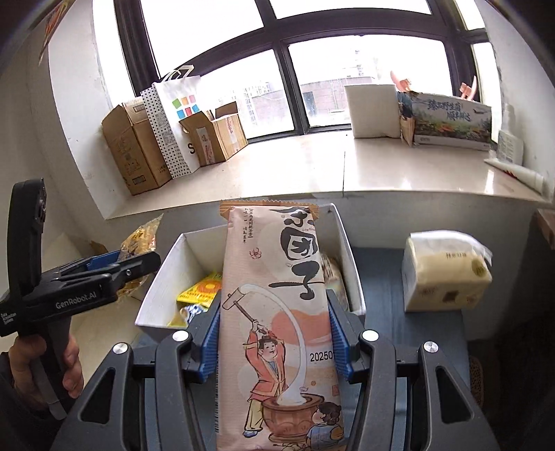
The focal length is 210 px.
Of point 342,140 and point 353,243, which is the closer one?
point 353,243

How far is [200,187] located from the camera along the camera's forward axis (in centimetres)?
56.4

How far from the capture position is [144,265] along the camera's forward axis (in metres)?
0.164

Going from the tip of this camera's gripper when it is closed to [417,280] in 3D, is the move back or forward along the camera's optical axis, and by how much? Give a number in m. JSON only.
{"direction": "forward", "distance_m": 0.103}

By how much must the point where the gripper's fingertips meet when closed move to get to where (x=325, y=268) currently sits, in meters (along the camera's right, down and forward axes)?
(0.078, 0.006, 0.190)

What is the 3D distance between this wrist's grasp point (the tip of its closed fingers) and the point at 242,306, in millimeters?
34

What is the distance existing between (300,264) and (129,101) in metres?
0.891

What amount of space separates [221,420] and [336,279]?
26.1cm

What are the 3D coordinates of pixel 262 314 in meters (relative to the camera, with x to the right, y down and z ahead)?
(-0.005, 0.035, 0.098)

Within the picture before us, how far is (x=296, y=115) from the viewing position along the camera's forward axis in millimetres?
767

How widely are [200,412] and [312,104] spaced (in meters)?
1.001

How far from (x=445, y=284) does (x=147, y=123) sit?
968 mm

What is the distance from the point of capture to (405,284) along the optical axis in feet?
0.945

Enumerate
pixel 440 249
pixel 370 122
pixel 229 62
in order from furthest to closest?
pixel 229 62, pixel 370 122, pixel 440 249

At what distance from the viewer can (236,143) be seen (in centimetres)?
79.8

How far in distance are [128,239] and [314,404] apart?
23.6 cm

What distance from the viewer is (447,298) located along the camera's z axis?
0.224 m

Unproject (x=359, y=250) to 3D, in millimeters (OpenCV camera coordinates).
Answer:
(171, 21, 403)

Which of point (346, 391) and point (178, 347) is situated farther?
point (346, 391)

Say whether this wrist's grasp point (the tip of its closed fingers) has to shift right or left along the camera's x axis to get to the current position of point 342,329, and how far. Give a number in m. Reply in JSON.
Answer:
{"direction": "right", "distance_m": 0.028}

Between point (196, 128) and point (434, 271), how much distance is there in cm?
81.0

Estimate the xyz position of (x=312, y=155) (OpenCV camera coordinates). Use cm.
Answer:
(10.4, -22.9, 54.0)

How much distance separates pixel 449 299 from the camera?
22.4 centimetres

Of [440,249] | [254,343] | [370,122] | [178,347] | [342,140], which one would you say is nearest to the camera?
[178,347]

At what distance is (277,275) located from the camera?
11.0 centimetres

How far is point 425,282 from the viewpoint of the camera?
225mm
